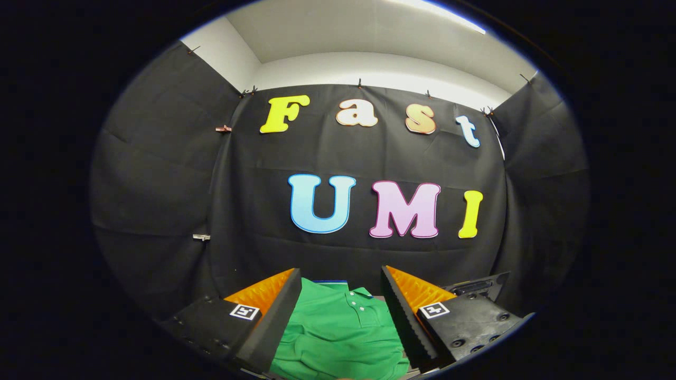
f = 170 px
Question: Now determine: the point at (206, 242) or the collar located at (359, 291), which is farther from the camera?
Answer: the point at (206, 242)

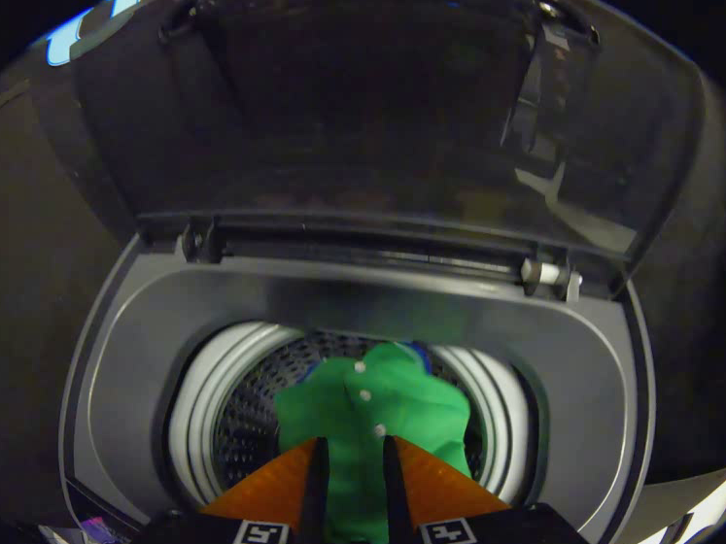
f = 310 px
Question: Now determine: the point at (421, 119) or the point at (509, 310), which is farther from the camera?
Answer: the point at (509, 310)

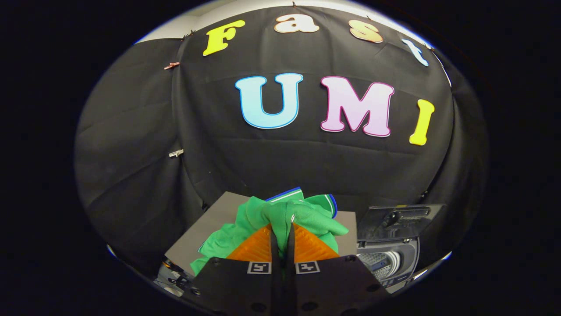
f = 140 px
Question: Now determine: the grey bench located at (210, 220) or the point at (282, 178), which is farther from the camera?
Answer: the point at (282, 178)

